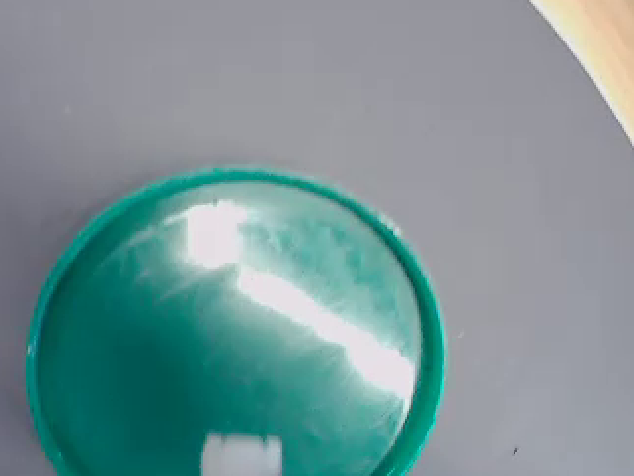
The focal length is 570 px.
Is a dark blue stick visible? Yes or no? No
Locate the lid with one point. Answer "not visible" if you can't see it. x=237, y=344
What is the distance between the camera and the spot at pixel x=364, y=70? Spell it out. Eleven centimetres
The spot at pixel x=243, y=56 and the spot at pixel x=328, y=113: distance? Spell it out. Two centimetres
